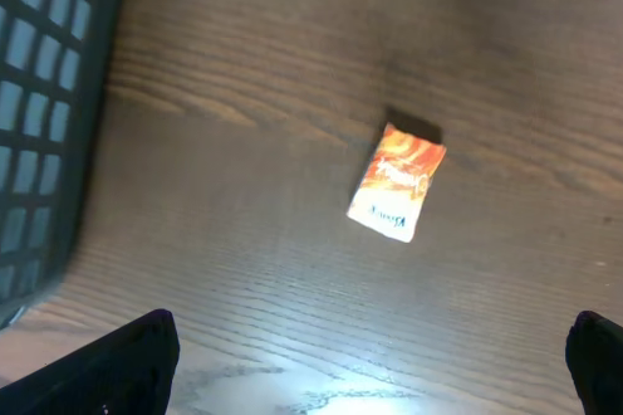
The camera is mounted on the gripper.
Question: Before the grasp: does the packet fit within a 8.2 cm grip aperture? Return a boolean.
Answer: True

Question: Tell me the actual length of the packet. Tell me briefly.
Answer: That's around 7 cm.

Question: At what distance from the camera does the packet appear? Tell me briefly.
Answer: 29 cm, roughly.

